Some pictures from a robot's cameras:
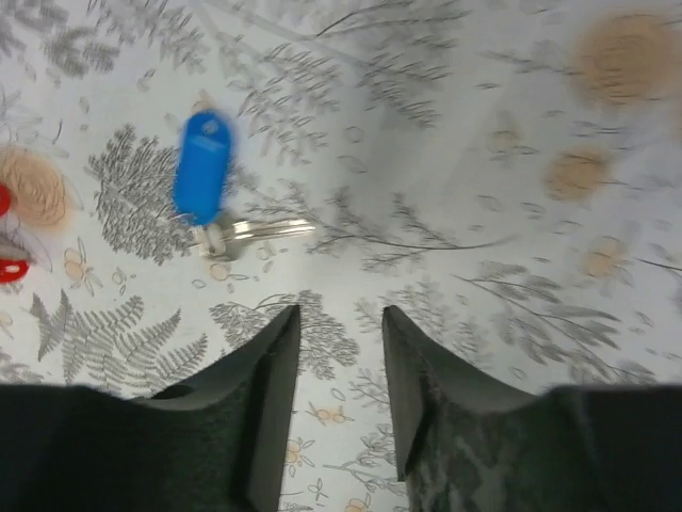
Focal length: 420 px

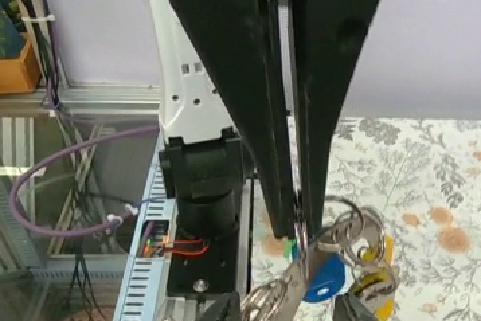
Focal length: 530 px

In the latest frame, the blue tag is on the right.
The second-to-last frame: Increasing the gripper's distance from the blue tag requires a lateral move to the right.
